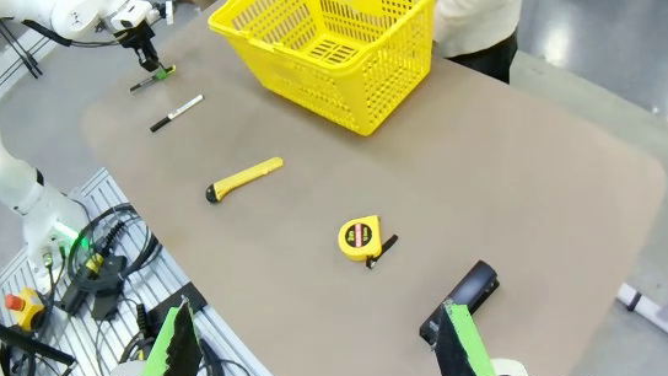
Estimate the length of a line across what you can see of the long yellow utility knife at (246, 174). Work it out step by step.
Actual size ~ 14.3 cm
Edges: (206, 197), (279, 157)
Size in pixels = sqrt((279 - 206)**2 + (197 - 157)**2) = 83 px
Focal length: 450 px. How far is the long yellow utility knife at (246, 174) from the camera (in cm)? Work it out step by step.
Depth = focal length * actual size / size in pixels = 450 * 14.3 / 83 = 77.5 cm
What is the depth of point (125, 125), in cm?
97.5
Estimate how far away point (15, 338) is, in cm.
59.7
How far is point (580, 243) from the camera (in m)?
0.520
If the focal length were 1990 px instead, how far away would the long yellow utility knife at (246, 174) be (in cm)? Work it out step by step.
Depth = focal length * actual size / size in pixels = 1990 * 14.3 / 83 = 342.9 cm
